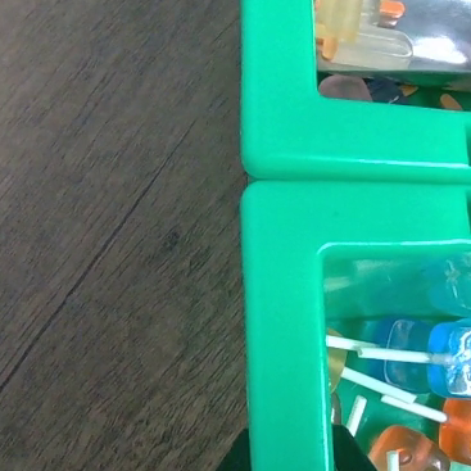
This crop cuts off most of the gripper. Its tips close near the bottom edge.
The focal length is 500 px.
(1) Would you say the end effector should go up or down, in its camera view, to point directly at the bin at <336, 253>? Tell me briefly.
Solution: Up, in its own frame.
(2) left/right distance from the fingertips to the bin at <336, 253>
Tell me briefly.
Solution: Something like 0.005m to the right.
